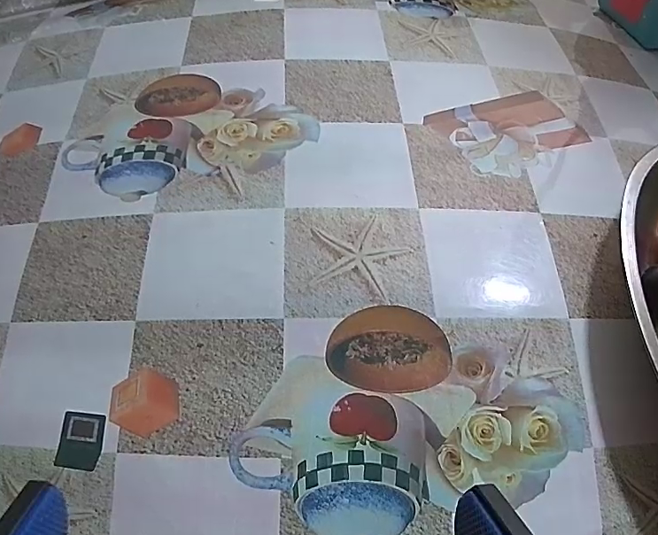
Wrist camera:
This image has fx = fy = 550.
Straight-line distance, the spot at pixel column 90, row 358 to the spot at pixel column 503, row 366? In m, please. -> approximately 0.183 m
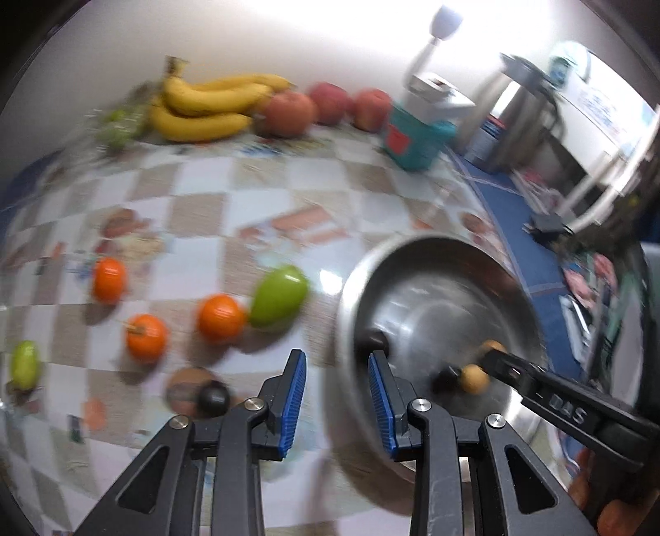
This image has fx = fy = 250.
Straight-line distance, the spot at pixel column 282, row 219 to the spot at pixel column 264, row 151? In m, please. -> approximately 0.122 m
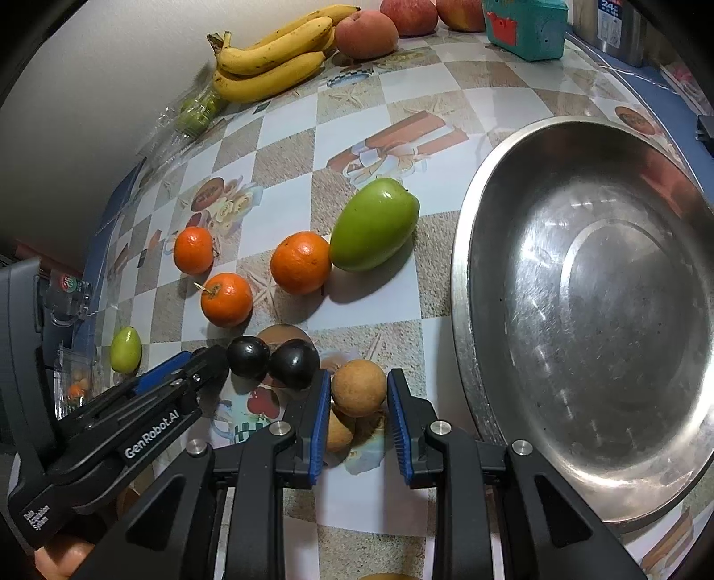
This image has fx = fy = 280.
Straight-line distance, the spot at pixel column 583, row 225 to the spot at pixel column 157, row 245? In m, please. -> approximately 0.409 m
